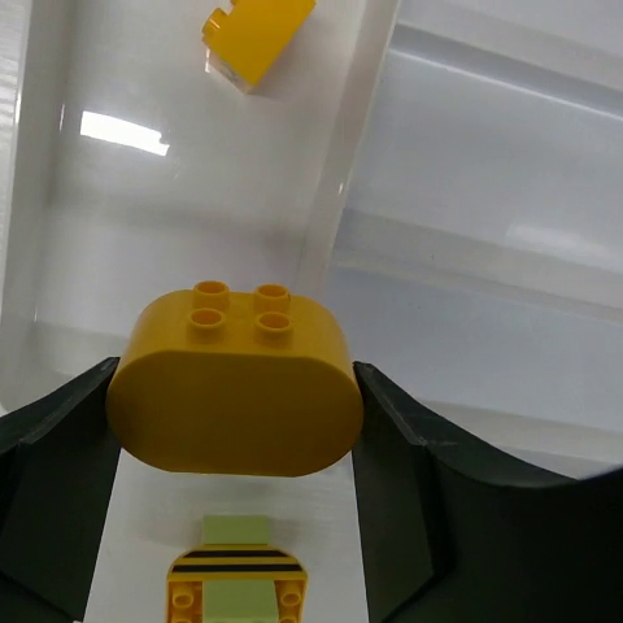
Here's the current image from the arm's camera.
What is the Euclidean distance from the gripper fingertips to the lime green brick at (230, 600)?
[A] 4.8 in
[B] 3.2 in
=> A
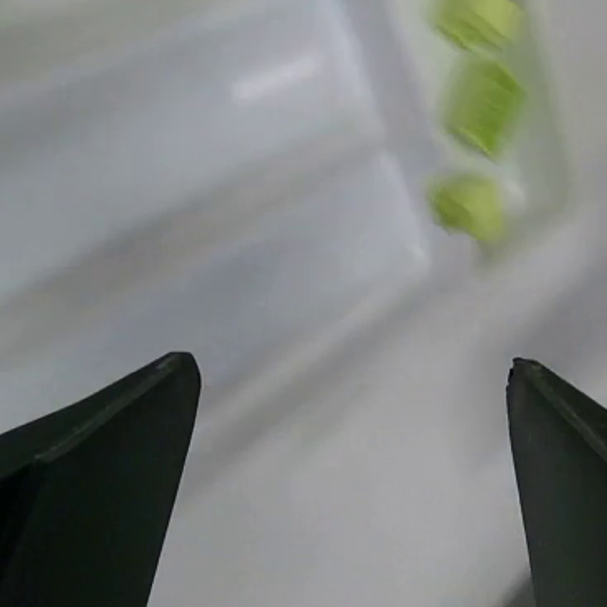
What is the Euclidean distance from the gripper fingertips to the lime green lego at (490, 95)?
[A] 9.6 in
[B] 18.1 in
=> A
